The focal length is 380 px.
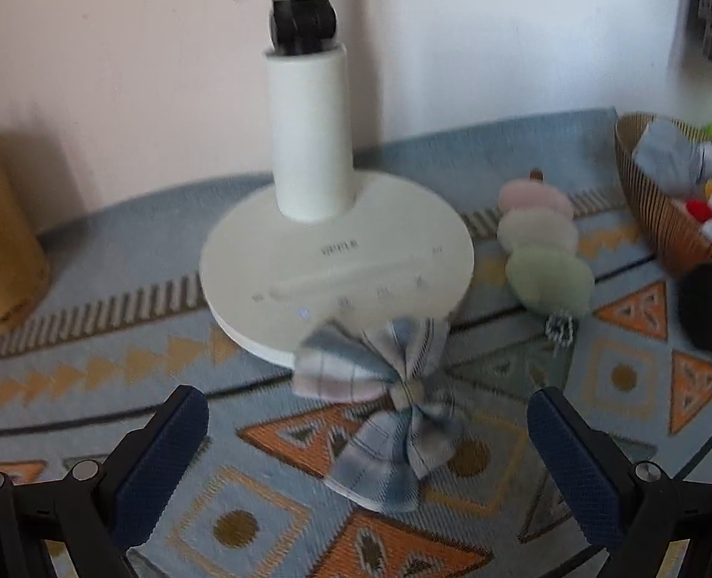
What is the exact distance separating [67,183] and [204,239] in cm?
12.5

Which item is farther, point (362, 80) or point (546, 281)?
point (362, 80)

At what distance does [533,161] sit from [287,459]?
277mm

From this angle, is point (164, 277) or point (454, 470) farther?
point (164, 277)

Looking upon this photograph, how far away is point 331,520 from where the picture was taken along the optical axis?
11.7 cm

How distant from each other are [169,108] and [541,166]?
0.914ft

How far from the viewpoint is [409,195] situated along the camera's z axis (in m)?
0.222

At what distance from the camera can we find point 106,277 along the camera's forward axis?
8.01 inches

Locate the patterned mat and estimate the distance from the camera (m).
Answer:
(255,523), 0.116 m

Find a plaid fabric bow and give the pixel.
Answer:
(381, 411)

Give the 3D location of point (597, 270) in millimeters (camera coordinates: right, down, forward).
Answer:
(145, -10, 198)

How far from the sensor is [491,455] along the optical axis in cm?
13.1

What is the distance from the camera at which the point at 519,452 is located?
5.13 inches

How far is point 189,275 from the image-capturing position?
0.203 m

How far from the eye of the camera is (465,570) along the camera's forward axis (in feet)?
0.334

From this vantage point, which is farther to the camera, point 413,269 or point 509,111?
point 509,111

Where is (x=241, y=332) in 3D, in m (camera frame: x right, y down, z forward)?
(-0.049, 0.018, 0.158)

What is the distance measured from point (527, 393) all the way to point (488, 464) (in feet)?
0.124

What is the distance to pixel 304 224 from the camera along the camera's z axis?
20.5 centimetres
